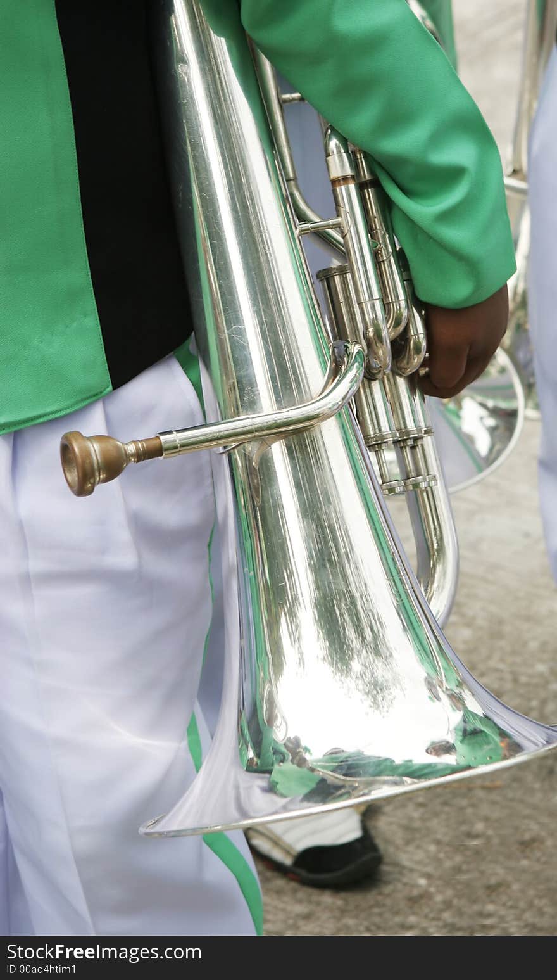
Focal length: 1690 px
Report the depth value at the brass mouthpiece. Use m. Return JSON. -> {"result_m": 1.18}
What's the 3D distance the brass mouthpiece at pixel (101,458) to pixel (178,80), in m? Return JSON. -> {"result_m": 0.34}
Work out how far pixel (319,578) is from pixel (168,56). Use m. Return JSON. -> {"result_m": 0.43}
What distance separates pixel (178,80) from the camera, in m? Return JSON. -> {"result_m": 1.33}
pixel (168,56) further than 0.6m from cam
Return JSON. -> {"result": true}
